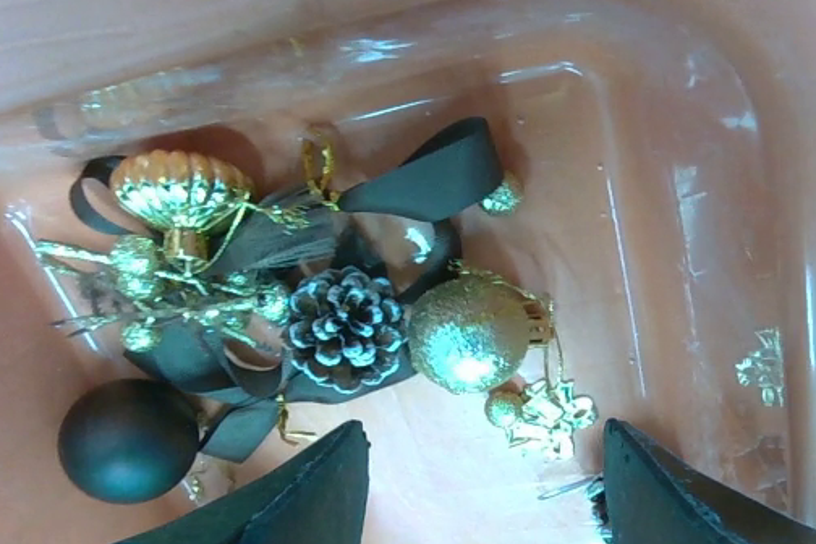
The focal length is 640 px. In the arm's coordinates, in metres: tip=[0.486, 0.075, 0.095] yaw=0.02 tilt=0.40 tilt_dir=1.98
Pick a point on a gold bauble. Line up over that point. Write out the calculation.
Gold bauble: at (470, 327)
Spot straight below the gripper: (510, 337)
Error right in the picture: about -0.012 m
Error up in the picture: about 0.005 m
Picture right, in the arm's axes = (cos(yaw), sin(yaw)) = (cos(0.02), sin(0.02)) = (1.000, 0.020)
Picture up, in the arm's axes = (-sin(yaw), cos(yaw)) = (-0.020, 1.000)
Move = error right * picture right + error up * picture up = -0.012 * (1.000, 0.020) + 0.005 * (-0.020, 1.000) = (-0.012, 0.005) m
Target = tip + move = (0.486, 0.075) + (-0.012, 0.005) = (0.474, 0.080) m
Distance to move = sqrt((-0.012)^2 + 0.005^2) = 0.013 m
Lined up before moving (within 0.02 m)? 0.013 < 0.02, so yes
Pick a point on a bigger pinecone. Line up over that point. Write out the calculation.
Bigger pinecone: at (347, 335)
Spot straight below the gripper: (510, 337)
Error right in the picture: about -0.052 m
Error up in the picture: about -0.002 m
Picture right, in the arm's axes = (cos(yaw), sin(yaw)) = (cos(0.02), sin(0.02)) = (1.000, 0.020)
Picture up, in the arm's axes = (-sin(yaw), cos(yaw)) = (-0.020, 1.000)
Move = error right * picture right + error up * picture up = -0.052 * (1.000, 0.020) + (-0.002) * (-0.020, 1.000) = (-0.052, -0.003) m
Target = tip + move = (0.486, 0.075) + (-0.052, -0.003) = (0.434, 0.072) m
Distance to move = sqrt((-0.052)^2 + (-0.003)^2) = 0.052 m
Lined up before moving (within 0.02 m)? 0.052 >= 0.02, so no
